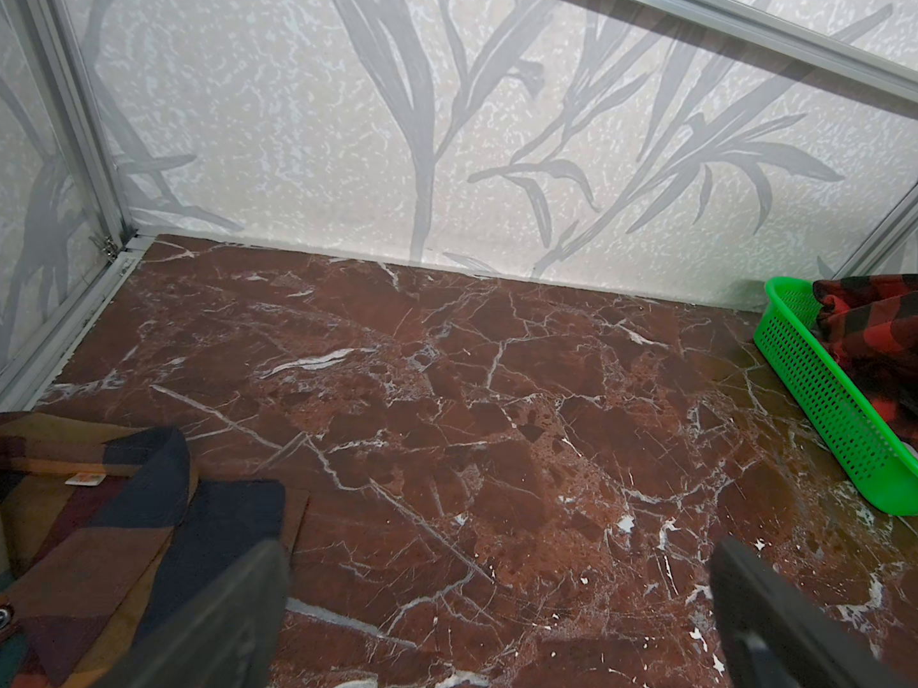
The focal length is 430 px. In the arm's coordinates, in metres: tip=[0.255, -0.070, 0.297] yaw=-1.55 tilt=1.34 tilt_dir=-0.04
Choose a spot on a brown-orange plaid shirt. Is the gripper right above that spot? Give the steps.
Brown-orange plaid shirt: at (55, 522)
Going straight down, the gripper lands: below the image
Error right in the image ≈ -0.246 m
Error up in the image ≈ 0.108 m
Image right, in the arm's axes = (cos(yaw), sin(yaw)) = (cos(-1.55), sin(-1.55)) = (0.021, -1.000)
Image up, in the arm's axes = (-sin(yaw), cos(yaw)) = (1.000, 0.021)
Move = error right * image right + error up * image up = -0.246 * (0.021, -1.000) + 0.108 * (1.000, 0.021) = (0.103, 0.248) m
Goal = tip + move = (0.255, -0.070) + (0.103, 0.248) = (0.358, 0.178) m
Length of the move = sqrt(0.103^2 + 0.248^2) = 0.269 m
Lined up (within 0.02 m)? 0.269 >= 0.02, so no
